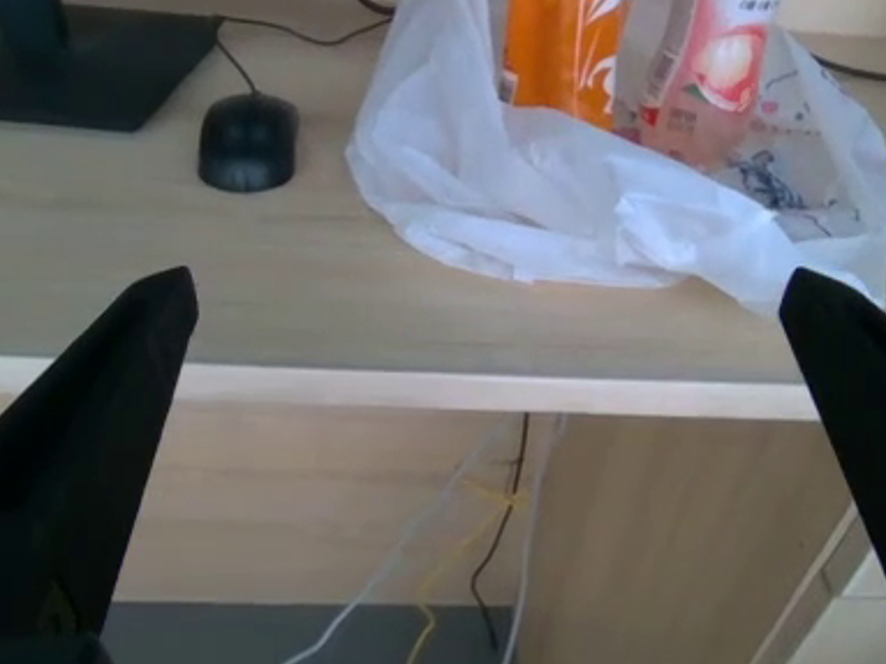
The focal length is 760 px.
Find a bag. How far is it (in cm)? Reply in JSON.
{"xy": [514, 190], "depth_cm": 33.6}
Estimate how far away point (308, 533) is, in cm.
106.3
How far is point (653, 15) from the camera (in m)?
0.46
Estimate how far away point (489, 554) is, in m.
1.08
